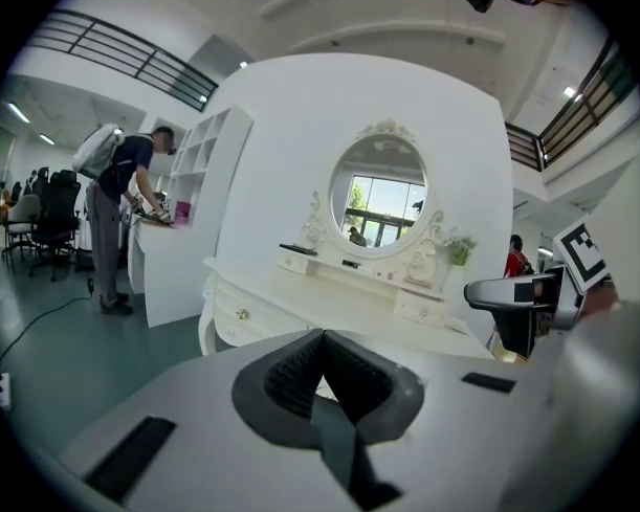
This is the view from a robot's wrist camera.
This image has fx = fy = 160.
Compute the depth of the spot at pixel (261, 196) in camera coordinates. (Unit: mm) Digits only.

1036

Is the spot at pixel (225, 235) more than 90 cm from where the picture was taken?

yep

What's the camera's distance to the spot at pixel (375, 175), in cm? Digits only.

69.8

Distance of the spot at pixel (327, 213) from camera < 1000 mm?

yep

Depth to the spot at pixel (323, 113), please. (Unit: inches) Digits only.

33.1

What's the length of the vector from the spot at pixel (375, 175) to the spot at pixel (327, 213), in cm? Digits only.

30.5

